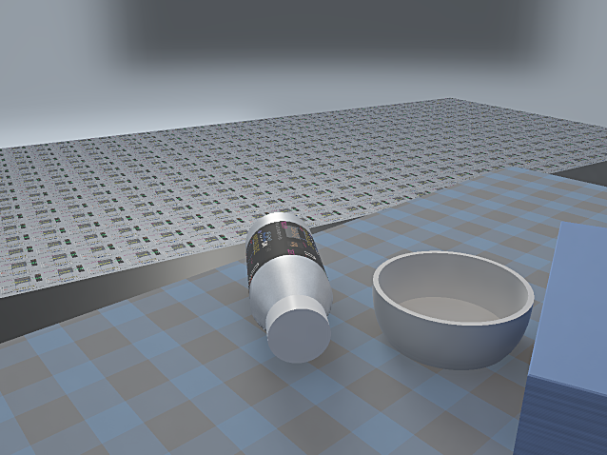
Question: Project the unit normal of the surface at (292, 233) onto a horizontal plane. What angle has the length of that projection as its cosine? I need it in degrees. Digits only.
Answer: 76

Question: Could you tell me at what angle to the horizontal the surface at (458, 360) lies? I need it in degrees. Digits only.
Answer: 70

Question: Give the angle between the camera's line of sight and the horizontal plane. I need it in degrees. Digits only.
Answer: 22

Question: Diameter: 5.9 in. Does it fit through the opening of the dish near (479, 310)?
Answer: no

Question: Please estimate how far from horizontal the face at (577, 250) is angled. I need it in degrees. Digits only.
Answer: 0

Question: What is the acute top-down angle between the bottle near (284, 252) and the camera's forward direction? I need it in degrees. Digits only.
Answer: 7

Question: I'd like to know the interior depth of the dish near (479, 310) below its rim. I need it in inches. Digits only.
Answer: 1.1

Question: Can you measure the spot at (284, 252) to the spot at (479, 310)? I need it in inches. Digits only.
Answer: 4.6

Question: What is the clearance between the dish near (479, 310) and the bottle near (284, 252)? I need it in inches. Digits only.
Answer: 0.8

